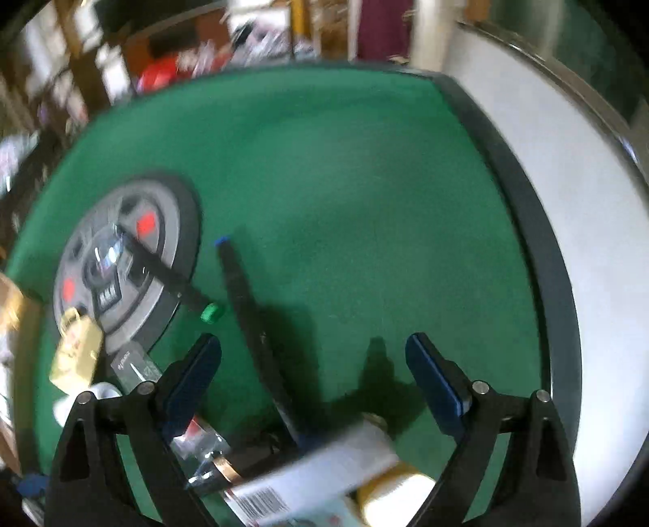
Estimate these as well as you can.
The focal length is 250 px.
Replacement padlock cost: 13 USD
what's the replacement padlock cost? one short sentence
The replacement padlock costs 13 USD.
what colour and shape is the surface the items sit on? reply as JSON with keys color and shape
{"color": "green", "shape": "round"}
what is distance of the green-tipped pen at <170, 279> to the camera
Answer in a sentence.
The camera is 160 mm from the green-tipped pen at <170, 279>.
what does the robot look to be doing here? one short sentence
It seems to be reaching for small items on a table to pick them up.
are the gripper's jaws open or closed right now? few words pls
open, jaws apart
